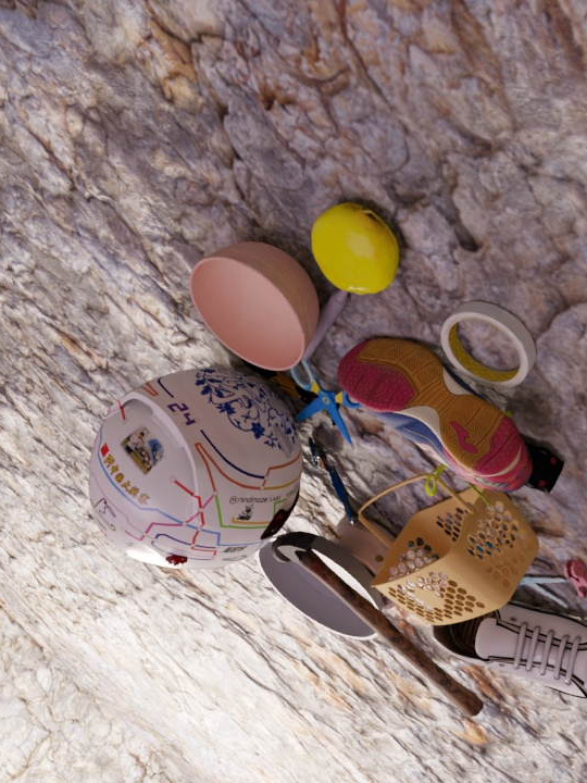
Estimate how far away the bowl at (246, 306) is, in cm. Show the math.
Edge pixels: (259, 242), (260, 367)
Real size across the view ≈ 13.4 cm
Apparent size = sqrt((260 - 259)^2 + (367 - 242)^2) = 125 px
Focal length ≈ 1000 px
Distance = focal length * real size / apparent size = 1000 * 13.4 / 125 = 107.2 cm
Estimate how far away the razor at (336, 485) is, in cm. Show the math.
Edge pixels: (308, 438), (355, 520)
Real size across the view ≈ 11.9 cm
Apparent size = sqrt((355 - 308)^2 + (520 - 438)^2) = 95 px
Distance = focal length * real size / apparent size = 1000 * 11.9 / 95 = 125.3 cm
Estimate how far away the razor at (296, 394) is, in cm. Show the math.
Edge pixels: (241, 365), (332, 399)
Real size across the view ≈ 11.8 cm
Apparent size = sqrt((332 - 241)^2 + (399 - 365)^2) = 97 px
Distance = focal length * real size / apparent size = 1000 * 11.8 / 97 = 121.6 cm
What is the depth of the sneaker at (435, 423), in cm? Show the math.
Edge pixels: (350, 349), (531, 475)
Real size across the view ≈ 22.7 cm
Apparent size = sqrt((531 - 350)^2 + (475 - 349)^2) = 221 px
Distance = focal length * real size / apparent size = 1000 * 22.7 / 221 = 102.7 cm
